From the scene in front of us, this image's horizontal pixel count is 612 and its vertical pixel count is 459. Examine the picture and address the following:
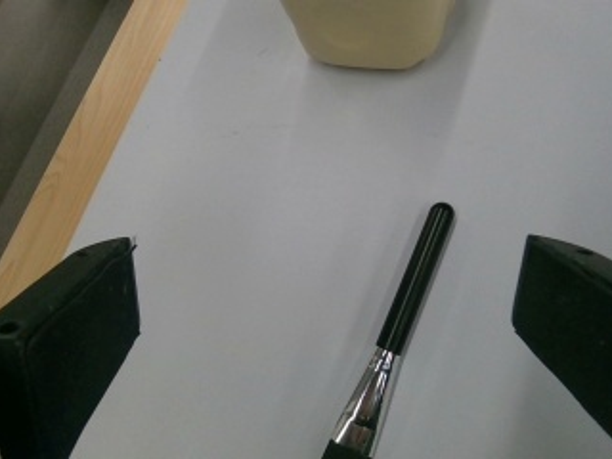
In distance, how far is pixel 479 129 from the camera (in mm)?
216

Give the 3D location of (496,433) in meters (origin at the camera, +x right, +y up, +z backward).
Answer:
(0.077, -0.083, -0.173)

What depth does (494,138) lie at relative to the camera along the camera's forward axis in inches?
8.33

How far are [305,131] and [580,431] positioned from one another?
0.193m

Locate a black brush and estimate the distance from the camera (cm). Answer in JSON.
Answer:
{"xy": [408, 306], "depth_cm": 19.2}

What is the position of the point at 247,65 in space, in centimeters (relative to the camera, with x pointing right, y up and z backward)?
(-4.1, 11.3, -28.3)

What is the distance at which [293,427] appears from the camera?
0.654 feet

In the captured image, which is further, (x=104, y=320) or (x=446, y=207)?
(x=446, y=207)

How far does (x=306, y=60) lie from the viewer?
0.876 ft

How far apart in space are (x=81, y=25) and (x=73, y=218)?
4.772 ft

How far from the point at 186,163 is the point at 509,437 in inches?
9.10

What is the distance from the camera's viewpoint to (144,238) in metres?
0.267

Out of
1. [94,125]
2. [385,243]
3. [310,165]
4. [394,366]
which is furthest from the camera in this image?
[94,125]

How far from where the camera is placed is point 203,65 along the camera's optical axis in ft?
0.975

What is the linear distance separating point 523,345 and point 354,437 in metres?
0.082

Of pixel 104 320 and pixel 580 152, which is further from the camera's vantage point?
pixel 580 152

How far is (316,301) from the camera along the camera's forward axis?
21.5 cm

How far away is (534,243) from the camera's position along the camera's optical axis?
0.080m
